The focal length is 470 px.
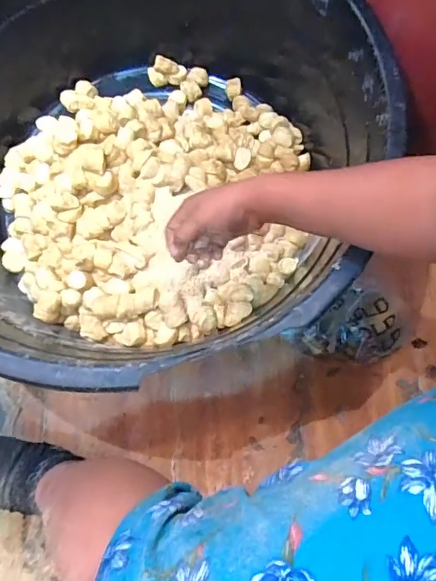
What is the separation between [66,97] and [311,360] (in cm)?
64.7

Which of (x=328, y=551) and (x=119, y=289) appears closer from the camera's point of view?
(x=328, y=551)

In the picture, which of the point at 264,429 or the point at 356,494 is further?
the point at 264,429

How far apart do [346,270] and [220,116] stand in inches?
18.10

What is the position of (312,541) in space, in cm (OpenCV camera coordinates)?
(6.3, 16.2, 29.9)

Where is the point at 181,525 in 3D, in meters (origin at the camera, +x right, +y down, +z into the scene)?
(-0.025, 0.172, 0.346)

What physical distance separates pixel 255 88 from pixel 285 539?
2.539 ft

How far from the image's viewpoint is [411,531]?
0.947 ft

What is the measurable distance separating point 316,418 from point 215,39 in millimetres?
733

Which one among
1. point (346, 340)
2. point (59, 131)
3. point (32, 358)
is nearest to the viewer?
point (32, 358)

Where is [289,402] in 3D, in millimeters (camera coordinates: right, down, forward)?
(122, 183, 756)

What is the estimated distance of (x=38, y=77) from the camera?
1.007 metres

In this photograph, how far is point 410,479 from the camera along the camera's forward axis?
12.11 inches

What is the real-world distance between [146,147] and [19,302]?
299mm

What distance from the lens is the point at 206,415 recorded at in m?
0.745

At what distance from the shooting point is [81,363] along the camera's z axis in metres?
0.508

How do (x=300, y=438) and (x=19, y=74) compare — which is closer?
(x=300, y=438)

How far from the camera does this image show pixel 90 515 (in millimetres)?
408

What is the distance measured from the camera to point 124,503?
1.366 feet

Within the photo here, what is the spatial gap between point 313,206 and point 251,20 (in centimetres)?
55.5

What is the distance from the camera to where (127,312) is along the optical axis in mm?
683

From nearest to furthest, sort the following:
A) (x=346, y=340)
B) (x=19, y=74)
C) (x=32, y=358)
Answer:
(x=32, y=358) < (x=346, y=340) < (x=19, y=74)

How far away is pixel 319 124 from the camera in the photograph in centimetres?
80.8
